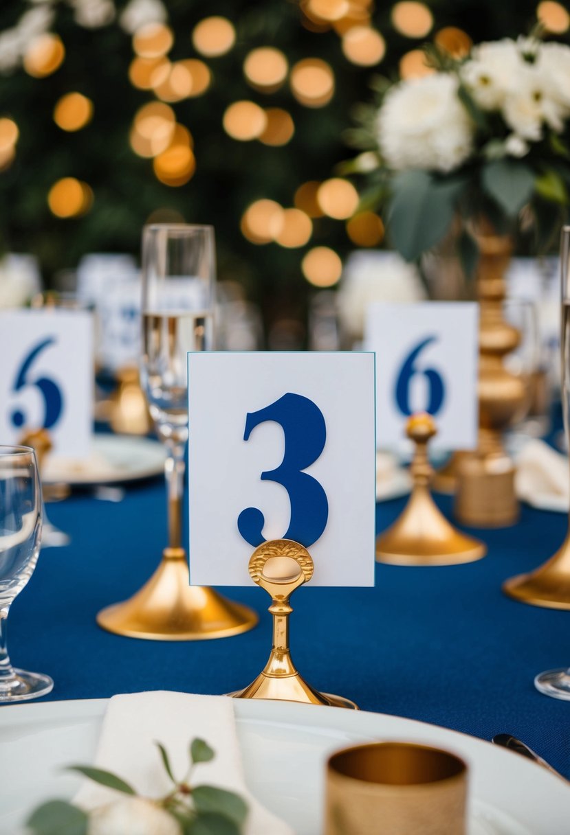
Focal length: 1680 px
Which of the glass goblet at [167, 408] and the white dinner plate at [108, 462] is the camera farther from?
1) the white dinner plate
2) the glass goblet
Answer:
1
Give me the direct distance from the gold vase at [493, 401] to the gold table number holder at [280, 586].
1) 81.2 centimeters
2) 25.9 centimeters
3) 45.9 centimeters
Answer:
3
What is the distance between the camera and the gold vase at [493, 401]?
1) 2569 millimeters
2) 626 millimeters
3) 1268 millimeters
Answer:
3
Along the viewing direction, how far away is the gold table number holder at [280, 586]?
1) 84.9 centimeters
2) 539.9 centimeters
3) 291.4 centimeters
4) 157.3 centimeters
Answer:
1
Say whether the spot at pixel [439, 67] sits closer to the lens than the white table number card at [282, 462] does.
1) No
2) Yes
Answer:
1
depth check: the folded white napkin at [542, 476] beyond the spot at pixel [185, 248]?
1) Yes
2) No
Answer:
1
